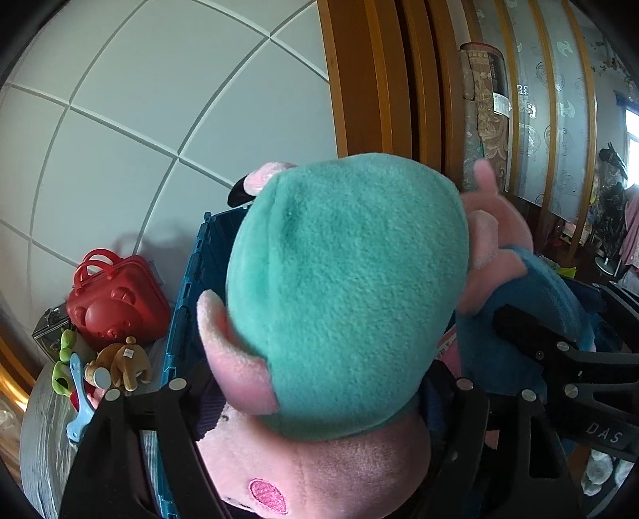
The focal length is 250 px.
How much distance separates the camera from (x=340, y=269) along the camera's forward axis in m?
0.07

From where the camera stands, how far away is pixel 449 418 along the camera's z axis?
0.06 m

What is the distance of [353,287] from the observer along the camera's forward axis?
0.07 meters

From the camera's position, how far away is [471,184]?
0.76 meters

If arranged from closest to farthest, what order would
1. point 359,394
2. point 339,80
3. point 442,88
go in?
point 359,394 → point 339,80 → point 442,88

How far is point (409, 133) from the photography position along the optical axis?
57.0 centimetres

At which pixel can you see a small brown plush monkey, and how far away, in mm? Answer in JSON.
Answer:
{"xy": [120, 363], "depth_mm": 383}

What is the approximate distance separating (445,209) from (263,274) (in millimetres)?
62

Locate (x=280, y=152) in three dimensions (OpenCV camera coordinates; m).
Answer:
(-0.107, -0.326, 0.610)

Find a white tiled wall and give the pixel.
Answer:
(120, 120)

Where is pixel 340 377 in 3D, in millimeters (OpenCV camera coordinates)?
(6, 31, 68)

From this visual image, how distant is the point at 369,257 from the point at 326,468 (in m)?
0.08

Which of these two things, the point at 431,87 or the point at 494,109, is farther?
the point at 494,109

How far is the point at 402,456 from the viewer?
0.07 meters

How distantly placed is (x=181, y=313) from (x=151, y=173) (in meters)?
0.50

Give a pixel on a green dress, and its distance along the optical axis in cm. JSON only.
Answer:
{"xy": [348, 288], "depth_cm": 6.9}

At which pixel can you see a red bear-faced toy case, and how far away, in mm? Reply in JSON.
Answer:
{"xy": [116, 300], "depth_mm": 440}

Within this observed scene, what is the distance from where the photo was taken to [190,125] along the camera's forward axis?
0.47m

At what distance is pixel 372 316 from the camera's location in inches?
2.67

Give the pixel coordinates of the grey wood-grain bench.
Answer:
(44, 439)

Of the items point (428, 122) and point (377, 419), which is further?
point (428, 122)
